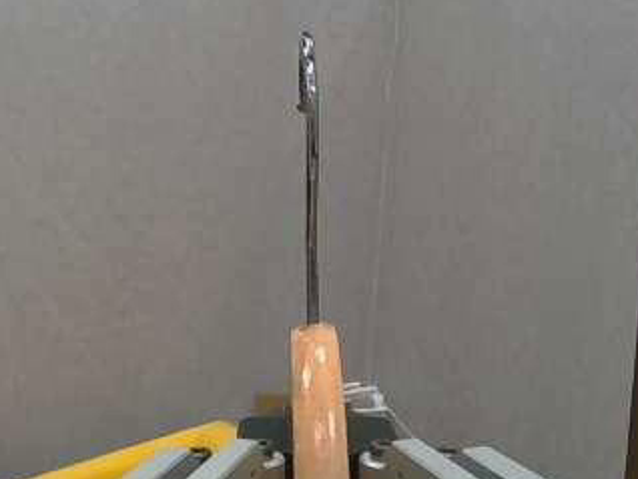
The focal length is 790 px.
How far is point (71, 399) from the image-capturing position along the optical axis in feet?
5.16

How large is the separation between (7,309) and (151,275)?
0.30m

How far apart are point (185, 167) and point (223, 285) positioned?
0.27 m

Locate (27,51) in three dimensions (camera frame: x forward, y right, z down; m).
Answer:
(1.526, -0.577, -0.373)

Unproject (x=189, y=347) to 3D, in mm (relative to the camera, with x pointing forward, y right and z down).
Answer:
(1665, -277, 231)

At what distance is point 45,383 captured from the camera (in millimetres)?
1553

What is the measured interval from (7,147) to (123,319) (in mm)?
417

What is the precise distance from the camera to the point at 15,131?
4.993ft

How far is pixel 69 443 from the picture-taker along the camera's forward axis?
156.6 centimetres

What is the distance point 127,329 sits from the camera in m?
1.62

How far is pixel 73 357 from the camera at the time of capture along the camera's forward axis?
157.4 centimetres

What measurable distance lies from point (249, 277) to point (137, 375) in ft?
1.04

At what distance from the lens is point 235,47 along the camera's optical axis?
1691mm

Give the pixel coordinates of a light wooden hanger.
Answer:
(317, 401)

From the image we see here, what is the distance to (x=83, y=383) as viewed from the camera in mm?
1582
